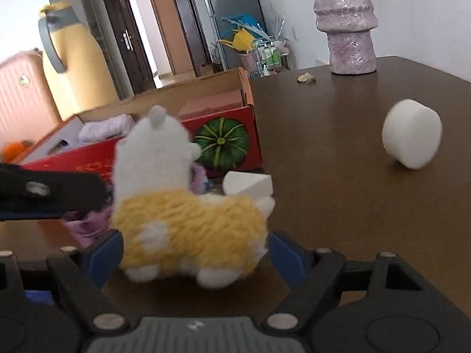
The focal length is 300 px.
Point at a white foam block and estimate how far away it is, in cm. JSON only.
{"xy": [248, 184], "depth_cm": 25.3}
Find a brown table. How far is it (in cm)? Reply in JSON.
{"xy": [335, 196], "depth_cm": 23.3}
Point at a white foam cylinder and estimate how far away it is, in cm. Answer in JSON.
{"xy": [412, 133], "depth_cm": 20.6}
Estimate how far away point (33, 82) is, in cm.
59.8
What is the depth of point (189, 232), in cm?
16.3
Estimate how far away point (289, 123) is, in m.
0.392
